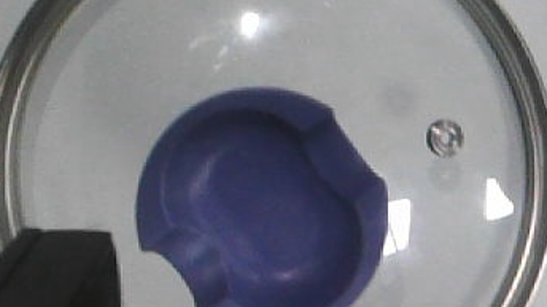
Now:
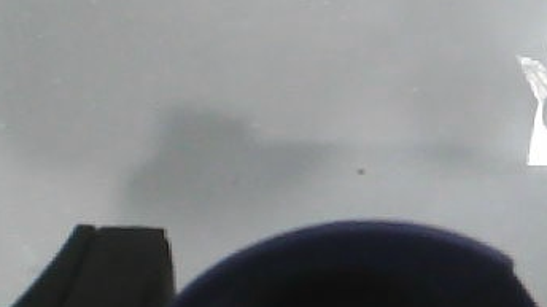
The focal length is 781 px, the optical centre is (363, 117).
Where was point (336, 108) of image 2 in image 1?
hidden
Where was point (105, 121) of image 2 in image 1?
[135, 116]
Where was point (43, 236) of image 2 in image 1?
[95, 193]
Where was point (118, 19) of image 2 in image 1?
[145, 54]
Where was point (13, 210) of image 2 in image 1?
[79, 176]
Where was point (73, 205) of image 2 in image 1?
[114, 172]
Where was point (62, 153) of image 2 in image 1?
[110, 137]
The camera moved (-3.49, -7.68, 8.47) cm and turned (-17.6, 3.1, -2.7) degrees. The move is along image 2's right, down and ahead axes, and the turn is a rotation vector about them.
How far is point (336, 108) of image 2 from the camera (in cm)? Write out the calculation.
Match in image 1: hidden, so can't triangulate
Estimated depth ~ 14.3 cm
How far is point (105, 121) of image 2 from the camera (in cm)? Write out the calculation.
Match in image 1: (135, 116)
Lens distortion: small
Corrected for the turn = (135, 116) rotated by (17.6, -3.1, 2.7) degrees = (81, -147)
Disparity in y = -147 - 121 = -268 px
Pixels from centre = -147 - 117 = -264 px
Depth = (focal length * move down - pixels from centre * move ahead) / disparity = (781 * (-7.68) - (-264) * 8.47) / (-268) = (-5998.08 - (-2236.08)) / (-268) = -3762 / (-268) = 14.0 cm
